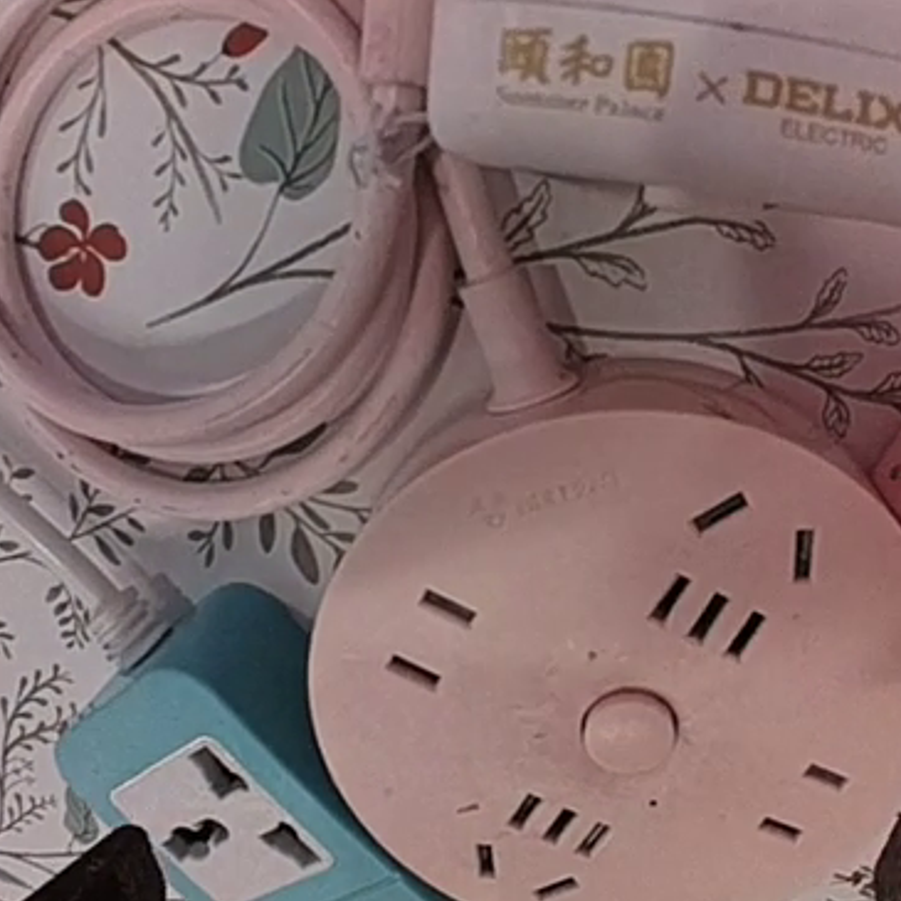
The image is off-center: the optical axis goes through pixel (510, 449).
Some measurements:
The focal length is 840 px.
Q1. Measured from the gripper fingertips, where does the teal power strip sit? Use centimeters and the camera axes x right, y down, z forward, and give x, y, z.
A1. (-3.8, 2.8, 4.6)

